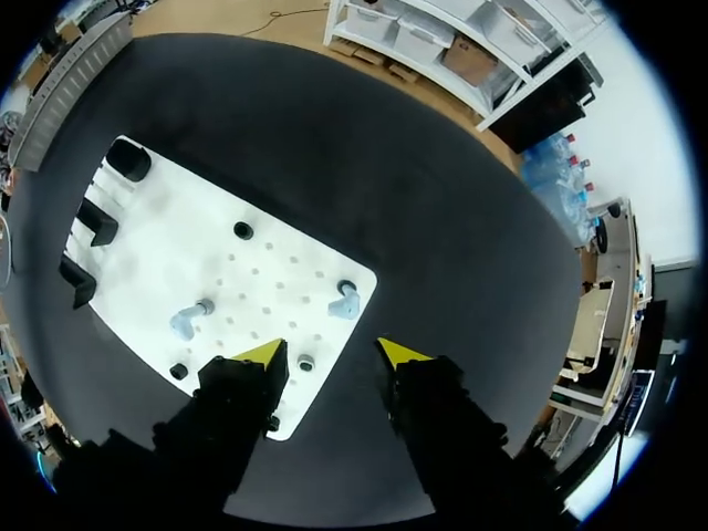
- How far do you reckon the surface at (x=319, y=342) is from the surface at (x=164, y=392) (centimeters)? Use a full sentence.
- The estimated distance from the surface at (x=164, y=392) to the surface at (x=319, y=342) is 15.0 cm.
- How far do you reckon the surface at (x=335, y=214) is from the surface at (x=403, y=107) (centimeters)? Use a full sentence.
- The estimated distance from the surface at (x=403, y=107) to the surface at (x=335, y=214) is 13.7 cm.
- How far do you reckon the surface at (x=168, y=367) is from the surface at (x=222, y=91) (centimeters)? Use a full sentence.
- The estimated distance from the surface at (x=222, y=91) to the surface at (x=168, y=367) is 25.3 cm.
